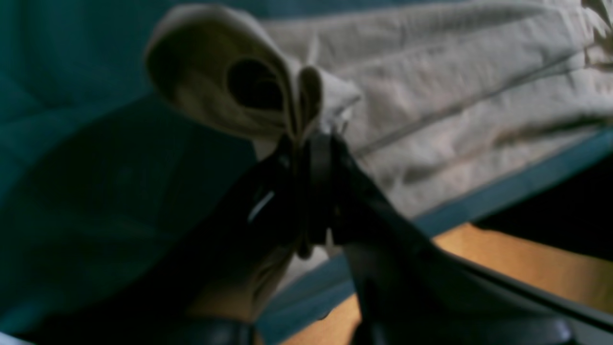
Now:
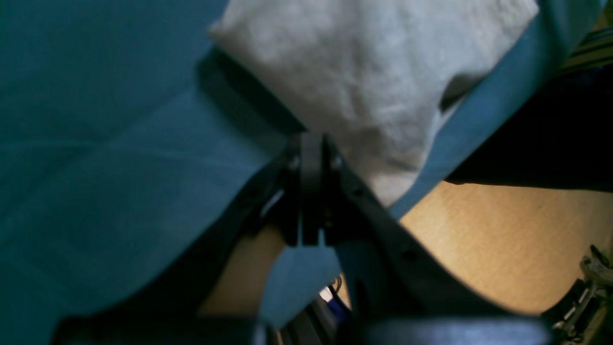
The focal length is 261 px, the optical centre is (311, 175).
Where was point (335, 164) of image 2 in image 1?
on the gripper
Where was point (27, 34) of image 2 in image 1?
out of view
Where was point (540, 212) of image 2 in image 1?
[540, 282]
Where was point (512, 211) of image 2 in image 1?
[516, 273]
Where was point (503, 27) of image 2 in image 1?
out of view
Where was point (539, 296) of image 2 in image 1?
out of view
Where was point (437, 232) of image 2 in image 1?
hidden
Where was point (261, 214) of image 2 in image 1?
on the gripper
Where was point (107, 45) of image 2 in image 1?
out of view
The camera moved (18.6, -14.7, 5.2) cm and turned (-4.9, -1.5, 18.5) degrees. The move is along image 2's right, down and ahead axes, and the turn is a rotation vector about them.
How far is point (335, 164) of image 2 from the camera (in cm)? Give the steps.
In image 1: it moves with the camera, so can't triangulate
Depth ≈ 9.4 cm
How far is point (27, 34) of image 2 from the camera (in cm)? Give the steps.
In image 1: out of view, so can't triangulate
Depth ≈ 13.8 cm
